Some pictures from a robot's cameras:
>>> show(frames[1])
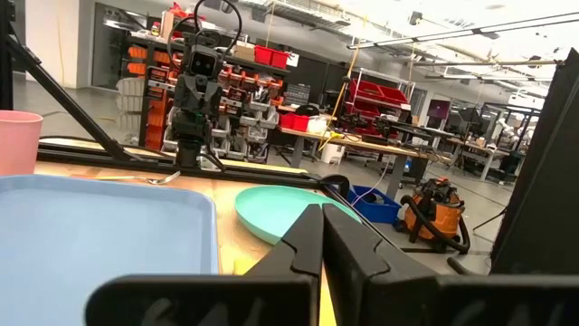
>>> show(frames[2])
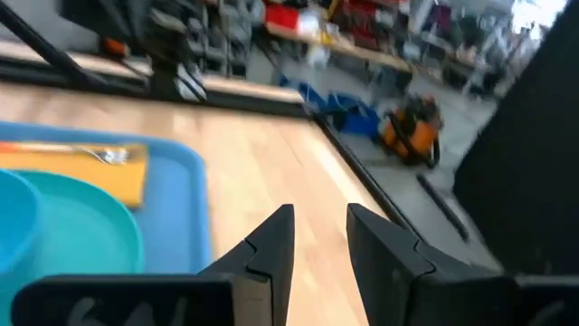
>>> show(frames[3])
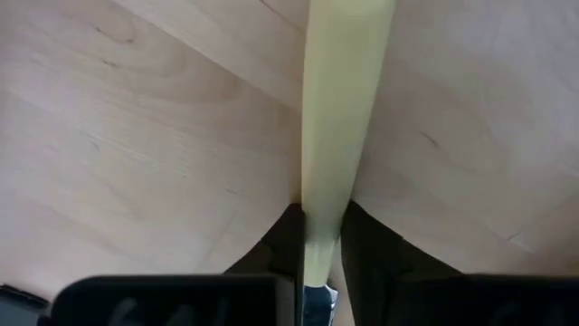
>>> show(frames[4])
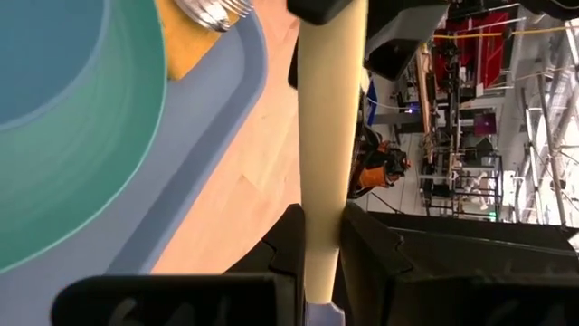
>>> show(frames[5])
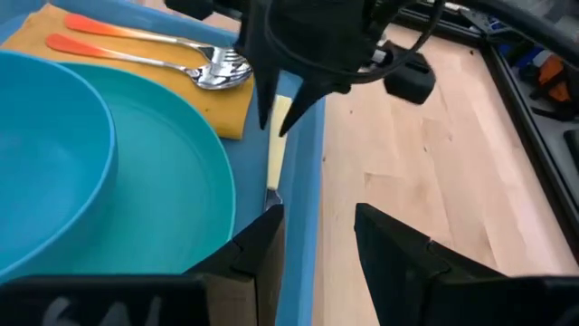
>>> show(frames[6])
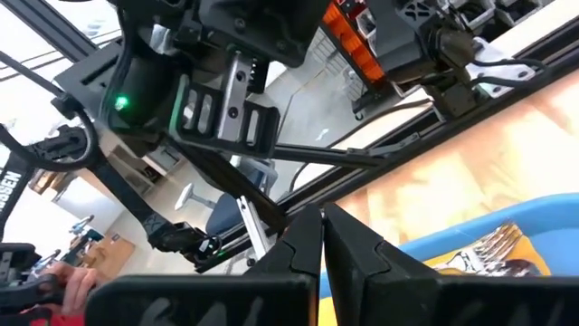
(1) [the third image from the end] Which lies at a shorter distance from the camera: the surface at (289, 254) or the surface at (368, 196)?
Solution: That would be the surface at (289, 254).
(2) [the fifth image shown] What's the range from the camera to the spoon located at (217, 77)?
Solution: Maybe 0.30 m.
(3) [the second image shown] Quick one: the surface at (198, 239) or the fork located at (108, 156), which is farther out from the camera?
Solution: That's the fork located at (108, 156).
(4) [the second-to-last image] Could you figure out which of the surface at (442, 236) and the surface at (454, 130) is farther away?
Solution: The surface at (454, 130) is the farther one.
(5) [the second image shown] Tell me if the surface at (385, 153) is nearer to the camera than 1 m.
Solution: nope
